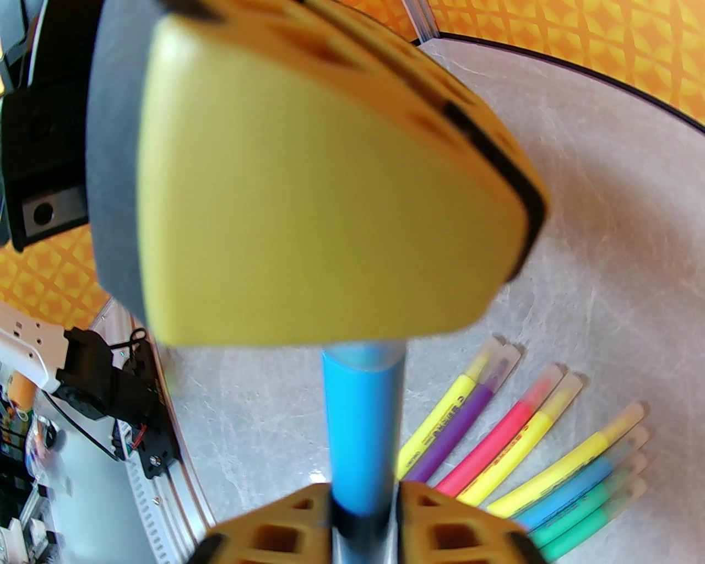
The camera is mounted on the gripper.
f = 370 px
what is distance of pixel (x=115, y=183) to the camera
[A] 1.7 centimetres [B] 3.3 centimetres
B

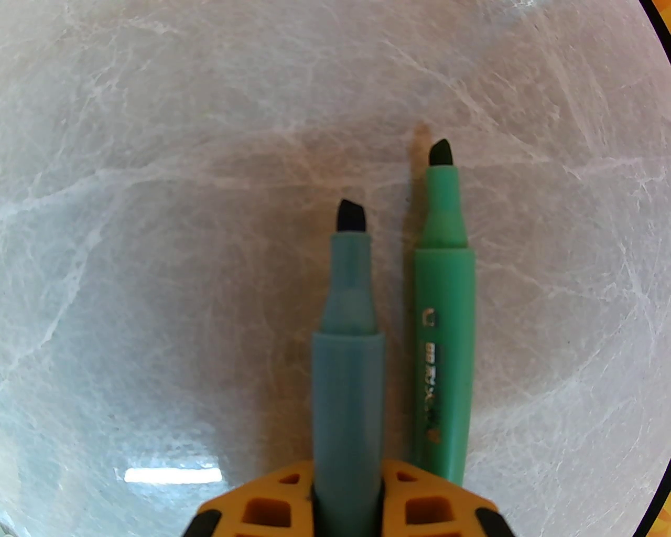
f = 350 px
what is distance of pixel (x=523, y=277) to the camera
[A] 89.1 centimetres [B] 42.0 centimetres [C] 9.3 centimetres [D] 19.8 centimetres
C

